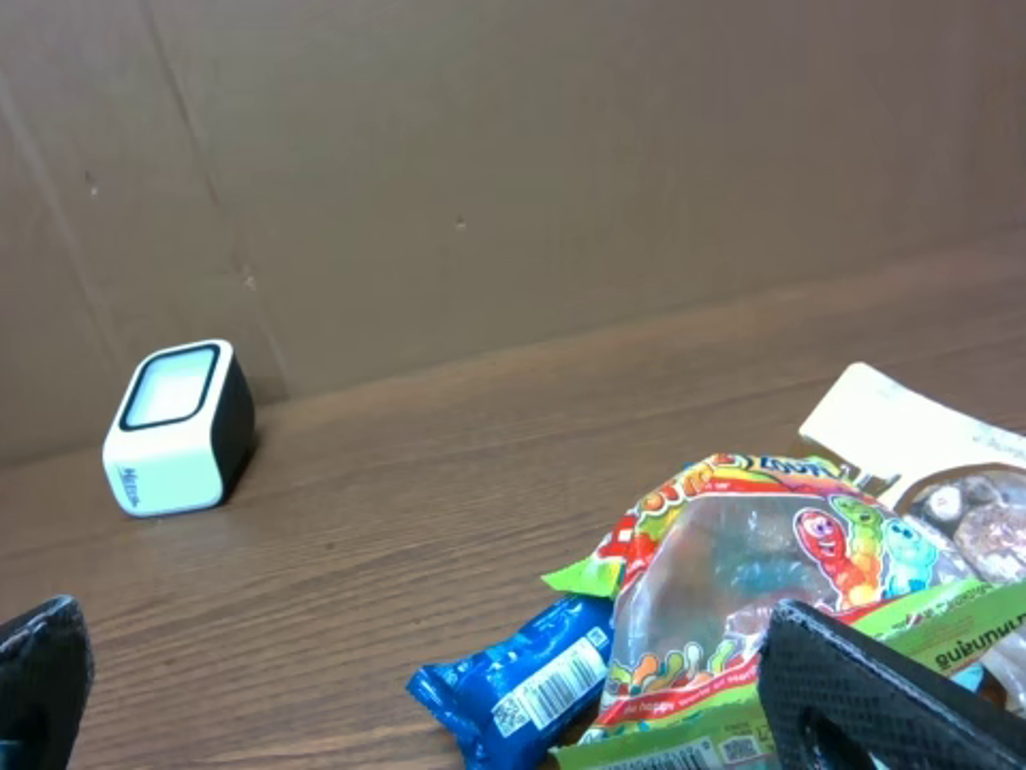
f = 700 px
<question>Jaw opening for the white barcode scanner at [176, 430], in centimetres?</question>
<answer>about 11 cm</answer>
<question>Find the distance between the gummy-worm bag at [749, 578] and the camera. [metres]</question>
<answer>about 0.24 m</answer>
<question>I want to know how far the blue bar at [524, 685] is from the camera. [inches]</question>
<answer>about 10 in</answer>
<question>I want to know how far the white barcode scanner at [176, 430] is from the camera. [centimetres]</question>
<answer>about 50 cm</answer>
